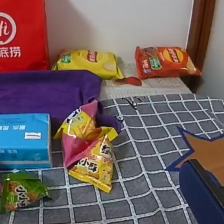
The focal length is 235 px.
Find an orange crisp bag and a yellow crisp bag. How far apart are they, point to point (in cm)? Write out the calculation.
Orange crisp bag: pixel (165, 62), depth ≈ 65.2 cm
Yellow crisp bag: pixel (89, 62), depth ≈ 63.1 cm
Difference in the image plane ≈ 22.3 cm
Depth difference = 65.2 − 63.1 = 2.1 cm
Straight-line distance = √(difference in the image plane² + depth difference²) = √(22.3² + 2.1²) = 22.4 cm
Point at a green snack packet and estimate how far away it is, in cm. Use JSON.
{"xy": [20, 190], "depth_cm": 28.3}
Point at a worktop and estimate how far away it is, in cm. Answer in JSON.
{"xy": [157, 84], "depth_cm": 62.5}
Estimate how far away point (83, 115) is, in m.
0.384
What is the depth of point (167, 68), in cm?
64.1
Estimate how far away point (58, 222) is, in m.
0.278
